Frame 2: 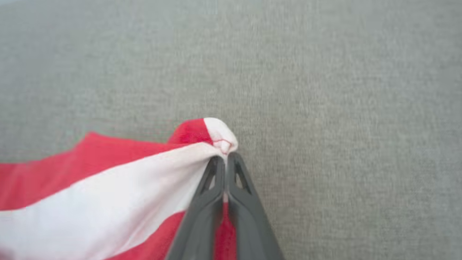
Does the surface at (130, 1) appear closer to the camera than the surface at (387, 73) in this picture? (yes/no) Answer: no
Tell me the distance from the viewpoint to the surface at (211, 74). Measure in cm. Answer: 16.9 centimeters
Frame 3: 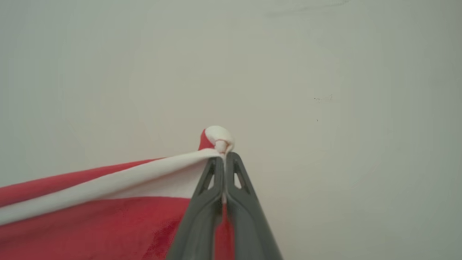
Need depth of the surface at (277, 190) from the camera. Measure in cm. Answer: 30.6 centimeters
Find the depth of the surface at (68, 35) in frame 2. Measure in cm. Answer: 22.5 centimeters
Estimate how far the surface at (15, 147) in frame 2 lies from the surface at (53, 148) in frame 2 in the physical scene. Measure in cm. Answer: 3.7 centimeters
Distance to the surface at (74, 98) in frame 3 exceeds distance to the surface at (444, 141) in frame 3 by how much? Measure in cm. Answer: 7.6 centimeters
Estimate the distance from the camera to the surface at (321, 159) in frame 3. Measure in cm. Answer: 30.1 centimeters
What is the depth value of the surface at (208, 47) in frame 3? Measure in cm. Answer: 33.3 centimeters
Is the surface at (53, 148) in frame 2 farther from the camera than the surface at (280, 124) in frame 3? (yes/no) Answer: no
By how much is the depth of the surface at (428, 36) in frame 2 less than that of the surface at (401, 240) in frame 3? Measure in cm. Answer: 11.7 centimeters
